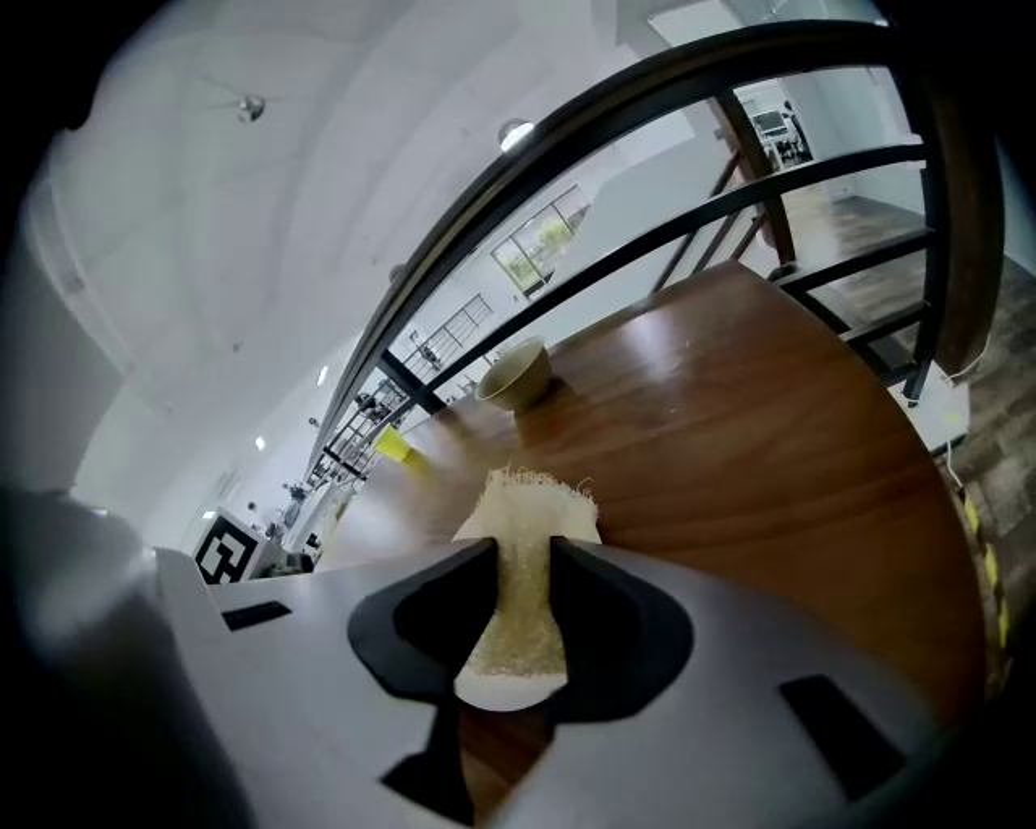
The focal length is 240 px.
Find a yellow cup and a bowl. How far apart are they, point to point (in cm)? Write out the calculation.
Yellow cup: pixel (390, 441), depth ≈ 53.8 cm
Bowl: pixel (515, 381), depth ≈ 26.9 cm
Difference across the image ≈ 32.1 cm
Depth difference = 53.8 − 26.9 = 26.9 cm
Total distance = √(difference across the image² + depth difference²) = √(32.1² + 26.9²) = 41.9 cm
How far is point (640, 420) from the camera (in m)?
0.182
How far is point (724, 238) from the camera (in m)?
1.174
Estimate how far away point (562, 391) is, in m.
0.286
